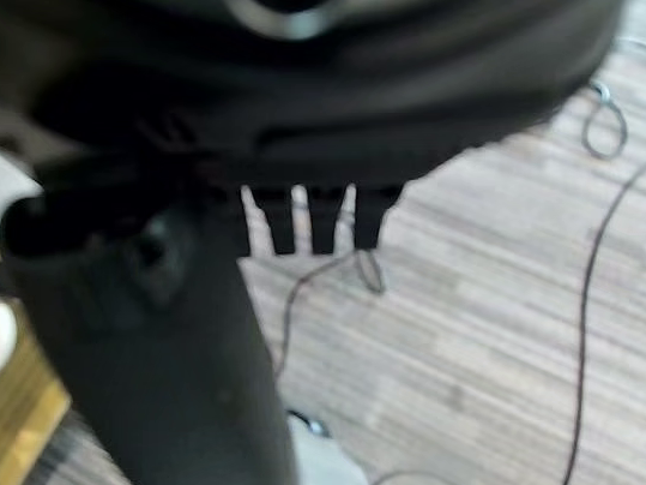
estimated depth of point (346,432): 49 centimeters
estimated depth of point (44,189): 7 centimeters
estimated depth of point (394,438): 49 centimeters
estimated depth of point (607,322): 53 centimeters
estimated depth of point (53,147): 6 centimeters
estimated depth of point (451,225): 60 centimeters
